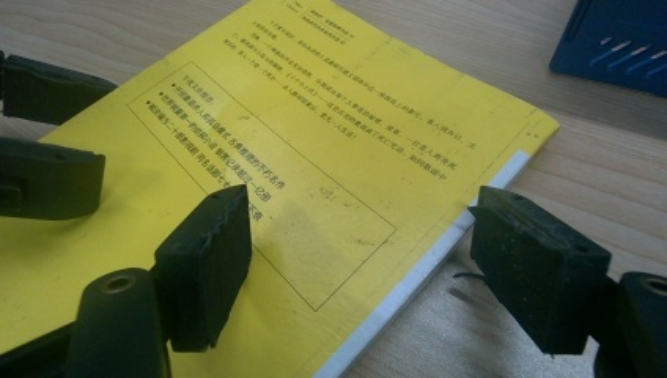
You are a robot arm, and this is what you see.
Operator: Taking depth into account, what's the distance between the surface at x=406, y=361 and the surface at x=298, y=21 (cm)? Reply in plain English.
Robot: Taking depth into account, the surface at x=406, y=361 and the surface at x=298, y=21 are 14.9 centimetres apart.
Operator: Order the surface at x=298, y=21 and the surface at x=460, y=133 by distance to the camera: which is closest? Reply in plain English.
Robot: Measured from the camera, the closer of the surface at x=298, y=21 and the surface at x=460, y=133 is the surface at x=460, y=133.
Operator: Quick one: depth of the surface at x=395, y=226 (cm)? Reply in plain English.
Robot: From the viewpoint of this photo, the surface at x=395, y=226 is 10.3 centimetres away.
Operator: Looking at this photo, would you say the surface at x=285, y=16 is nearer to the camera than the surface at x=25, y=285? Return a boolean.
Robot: false
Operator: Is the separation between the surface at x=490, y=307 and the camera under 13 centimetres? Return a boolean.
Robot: true
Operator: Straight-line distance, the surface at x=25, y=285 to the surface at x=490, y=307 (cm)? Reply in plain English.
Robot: A string stretched from the surface at x=25, y=285 to the surface at x=490, y=307 would measure 13.2 centimetres.
